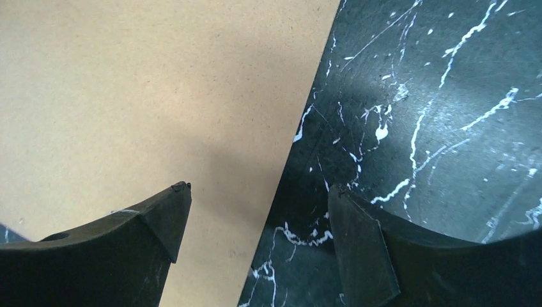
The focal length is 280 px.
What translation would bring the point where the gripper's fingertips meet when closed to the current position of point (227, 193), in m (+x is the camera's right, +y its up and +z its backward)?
(-0.021, -0.006, -0.030)

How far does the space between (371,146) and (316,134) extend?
0.100 ft

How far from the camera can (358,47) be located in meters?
0.143

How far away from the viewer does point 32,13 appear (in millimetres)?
208

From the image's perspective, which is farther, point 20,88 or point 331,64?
point 20,88

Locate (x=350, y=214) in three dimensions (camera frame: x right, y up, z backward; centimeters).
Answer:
(3.1, -2.3, -10.9)

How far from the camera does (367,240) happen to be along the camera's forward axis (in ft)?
0.297

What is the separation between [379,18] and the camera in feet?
0.451

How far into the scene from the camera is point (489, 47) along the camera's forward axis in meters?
0.126

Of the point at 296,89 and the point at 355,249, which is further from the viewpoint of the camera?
the point at 296,89

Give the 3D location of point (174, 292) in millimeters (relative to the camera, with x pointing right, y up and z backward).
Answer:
(-73, -103, -207)

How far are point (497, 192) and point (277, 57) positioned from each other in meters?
0.132

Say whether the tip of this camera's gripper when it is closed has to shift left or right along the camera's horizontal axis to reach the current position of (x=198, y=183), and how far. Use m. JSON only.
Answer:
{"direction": "left", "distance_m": 0.041}

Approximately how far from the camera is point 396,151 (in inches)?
5.70

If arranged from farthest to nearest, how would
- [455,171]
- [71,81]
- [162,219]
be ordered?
[71,81]
[455,171]
[162,219]

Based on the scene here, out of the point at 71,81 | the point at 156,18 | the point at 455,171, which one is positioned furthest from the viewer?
the point at 71,81

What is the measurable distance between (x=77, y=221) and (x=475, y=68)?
0.953 feet

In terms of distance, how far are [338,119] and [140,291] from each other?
0.392ft

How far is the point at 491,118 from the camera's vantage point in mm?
130

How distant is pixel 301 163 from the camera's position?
161 mm

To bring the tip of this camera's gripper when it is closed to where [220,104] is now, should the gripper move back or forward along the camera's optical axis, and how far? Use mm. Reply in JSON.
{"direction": "forward", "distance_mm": 22}

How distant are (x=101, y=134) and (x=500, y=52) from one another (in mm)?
246

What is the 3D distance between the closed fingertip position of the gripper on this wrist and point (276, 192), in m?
0.023

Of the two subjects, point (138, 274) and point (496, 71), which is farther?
point (496, 71)

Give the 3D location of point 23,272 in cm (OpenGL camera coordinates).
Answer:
(-4.5, -2.1, -4.9)

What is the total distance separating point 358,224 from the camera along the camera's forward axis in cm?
10.0

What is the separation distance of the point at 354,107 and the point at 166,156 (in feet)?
0.413
